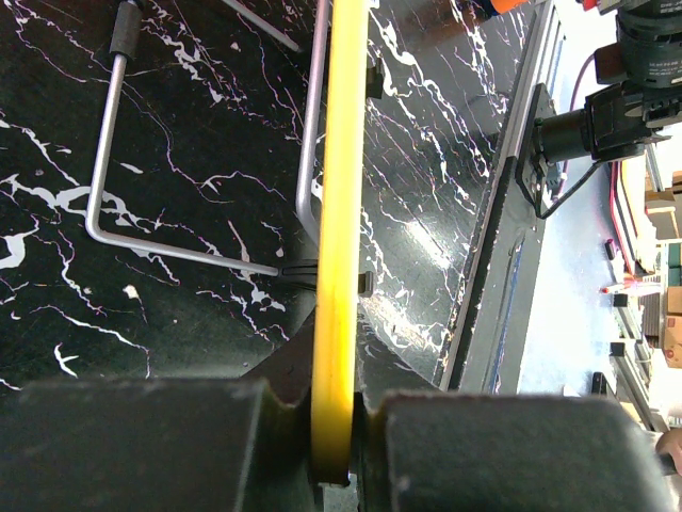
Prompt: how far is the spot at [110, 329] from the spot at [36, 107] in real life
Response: About 10.1 cm

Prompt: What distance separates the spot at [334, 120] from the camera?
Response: About 6.5 cm

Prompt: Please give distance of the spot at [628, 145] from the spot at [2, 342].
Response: About 60.2 cm

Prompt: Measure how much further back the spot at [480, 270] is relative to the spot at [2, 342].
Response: About 29.0 cm

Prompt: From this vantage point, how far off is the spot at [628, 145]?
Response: About 49.1 cm

